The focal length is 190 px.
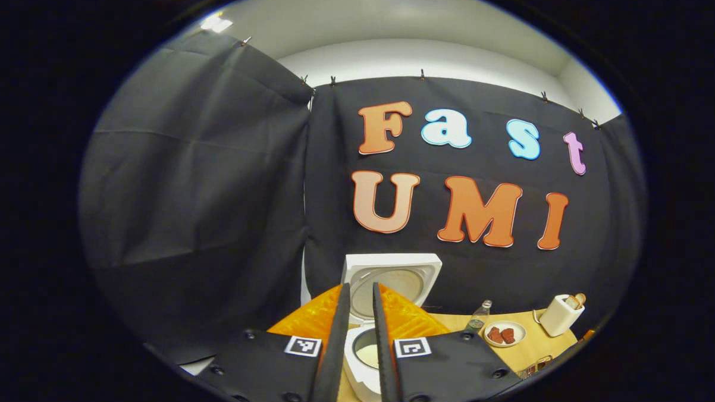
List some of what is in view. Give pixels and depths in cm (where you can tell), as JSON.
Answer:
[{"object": "bottle", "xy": [477, 316], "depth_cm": 44.1}, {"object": "rice cooker", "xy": [365, 364]}]

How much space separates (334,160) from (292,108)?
0.444 meters

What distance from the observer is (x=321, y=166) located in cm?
106.5

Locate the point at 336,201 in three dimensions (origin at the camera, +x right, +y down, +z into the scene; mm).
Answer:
(-114, 2, 1051)

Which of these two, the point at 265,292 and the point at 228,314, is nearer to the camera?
the point at 228,314

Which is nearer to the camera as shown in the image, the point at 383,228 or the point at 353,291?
the point at 353,291

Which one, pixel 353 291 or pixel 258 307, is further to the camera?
pixel 258 307

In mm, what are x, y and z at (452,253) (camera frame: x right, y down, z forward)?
(431, 263, 752)

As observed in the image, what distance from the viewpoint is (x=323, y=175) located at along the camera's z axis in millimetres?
1062

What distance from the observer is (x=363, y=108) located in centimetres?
97.6

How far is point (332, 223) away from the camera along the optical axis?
1.062 meters

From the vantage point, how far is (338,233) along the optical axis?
1.059 meters

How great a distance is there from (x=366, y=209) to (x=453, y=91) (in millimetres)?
874

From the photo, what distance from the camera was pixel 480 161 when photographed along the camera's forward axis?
718 millimetres

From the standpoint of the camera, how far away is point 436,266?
429 millimetres

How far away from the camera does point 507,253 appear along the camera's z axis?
2.081 feet

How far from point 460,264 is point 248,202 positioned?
38.57 inches

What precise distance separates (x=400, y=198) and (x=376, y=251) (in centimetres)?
32.2
